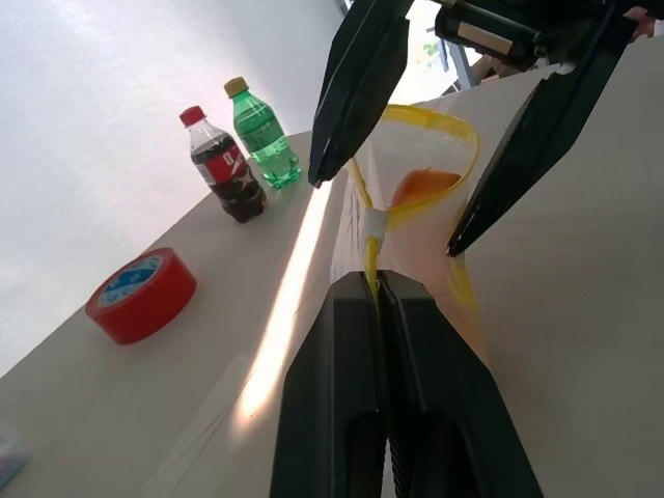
Let me know how far beyond pixel (316, 164) pixel (55, 29) sits along the viewing direction. In millimetres, please. Answer in JSON.
Answer:
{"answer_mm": 597}
Pixel (121, 213) and pixel (268, 357): which is further from the camera? Answer in JSON.
Answer:
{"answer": "pixel (121, 213)"}
Depth-wise, which is further back, pixel (83, 150) or pixel (467, 349)? Answer in JSON.
Answer:
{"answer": "pixel (83, 150)"}
How far back from the lens is pixel (512, 159) (millimetres)? Answer in JSON.
Answer:
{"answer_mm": 126}
Distance of pixel (121, 213) relative to pixel (316, 164) (millimetres)? Answer in JSON.
Answer:
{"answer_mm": 826}
Pixel (55, 29) is how far from pixel (467, 349) (millimetres)? Answer in JSON.
Answer:
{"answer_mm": 935}
